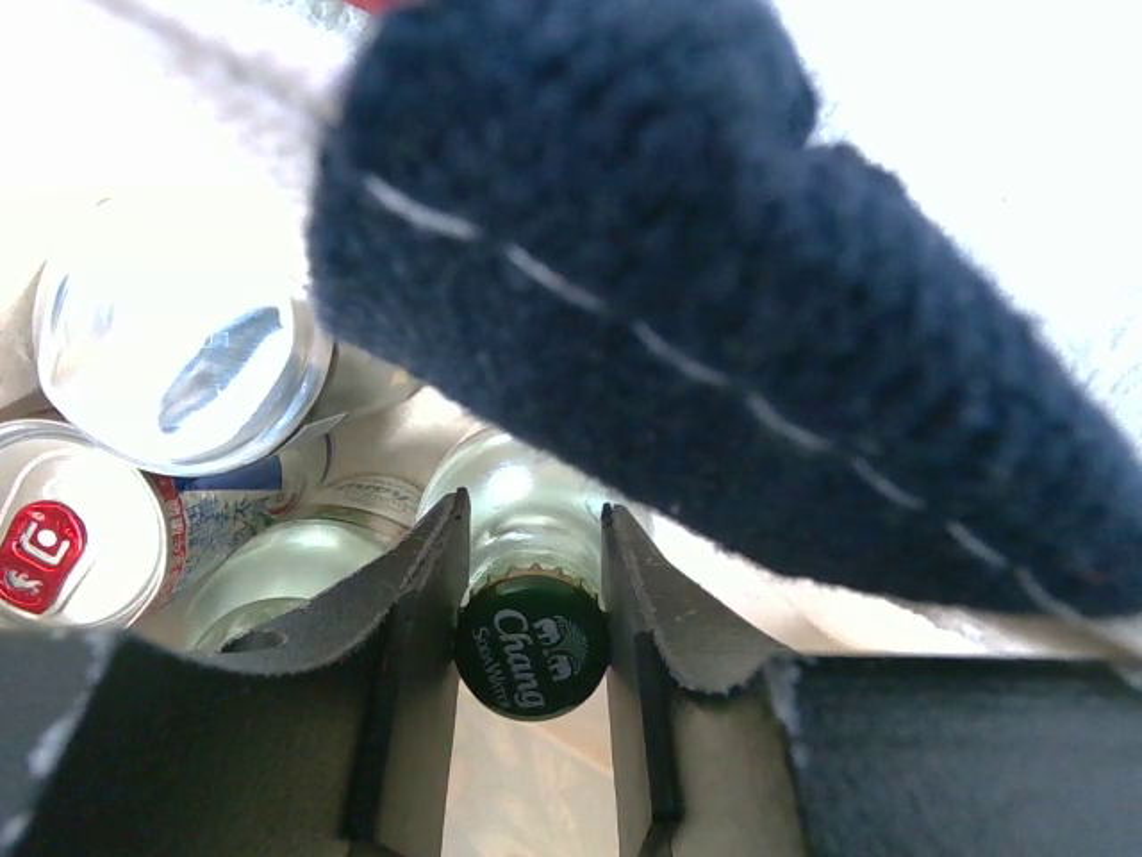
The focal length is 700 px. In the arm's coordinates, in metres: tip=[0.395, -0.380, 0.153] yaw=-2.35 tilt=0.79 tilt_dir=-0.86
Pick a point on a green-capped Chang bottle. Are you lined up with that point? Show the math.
Green-capped Chang bottle: pixel (532, 647)
Spot straight below the gripper: (540, 515)
Error right in the picture: about -0.003 m
Error up in the picture: about -0.016 m
Picture right, in the arm's axes = (cos(yaw), sin(yaw)) = (cos(-2.35), sin(-2.35)) = (-0.703, -0.711)
Picture up, in the arm's axes = (-sin(yaw), cos(yaw)) = (0.711, -0.703)
Move = error right * picture right + error up * picture up = -0.003 * (-0.703, -0.711) + (-0.016) * (0.711, -0.703) = (-0.009, 0.013) m
New position = tip + move = (0.395, -0.380) + (-0.009, 0.013) = (0.386, -0.367) m
Length of the move = sqrt((-0.009)^2 + 0.013^2) = 0.016 m
Lined up (within 0.02 m)? 0.016 < 0.02, so yes
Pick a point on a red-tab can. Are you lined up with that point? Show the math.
Red-tab can: pixel (104, 536)
Spot straight below the gripper: (540, 515)
Error right in the picture: about -0.094 m
Error up in the picture: about -0.006 m
Picture right, in the arm's axes = (cos(yaw), sin(yaw)) = (cos(-2.35), sin(-2.35)) = (-0.703, -0.711)
Picture up, in the arm's axes = (-sin(yaw), cos(yaw)) = (0.711, -0.703)
Move = error right * picture right + error up * picture up = -0.094 * (-0.703, -0.711) + (-0.006) * (0.711, -0.703) = (0.062, 0.071) m
New position = tip + move = (0.395, -0.380) + (0.062, 0.071) = (0.457, -0.309) m
Length of the move = sqrt(0.062^2 + 0.071^2) = 0.094 m
Lined up (within 0.02 m)? 0.094 >= 0.02, so no
